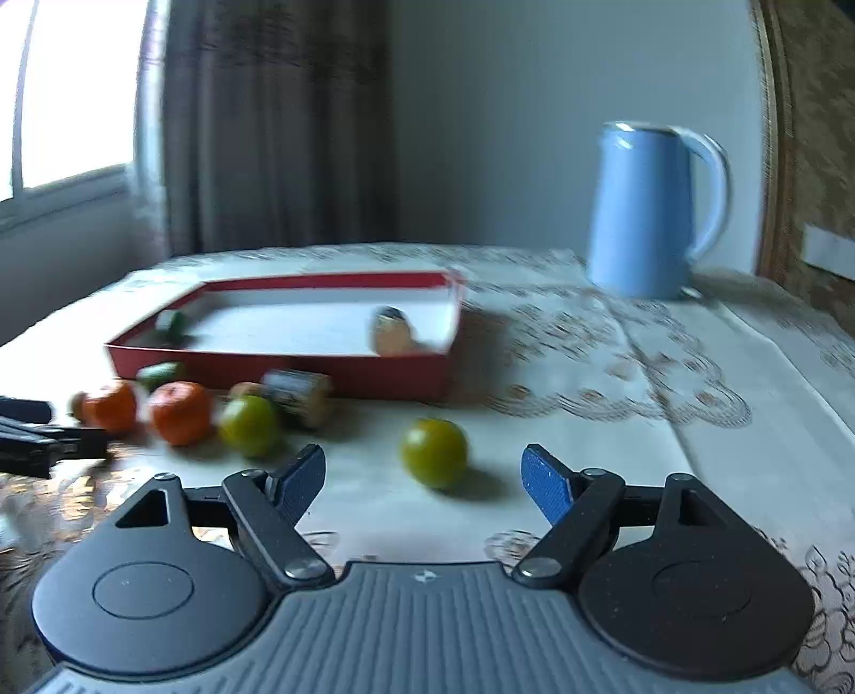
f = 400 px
If this camera image were flipped horizontally twice, which side of the yellow-green fruit @ (434,449) would the blue kettle be on: right or left? Answer: right
Hauling the yellow-green fruit @ (434,449) over to the blue kettle, which side of the yellow-green fruit @ (434,449) is the leading side, right or left? Answer: right
On a crowded shelf, which would be harder to squeeze into a gap, the yellow-green fruit @ (434,449) or the blue kettle? Answer: the blue kettle
Assuming they are the same real size, which would fill less of this camera's frame, the blue kettle or the yellow-green fruit @ (434,449)? Answer: the blue kettle
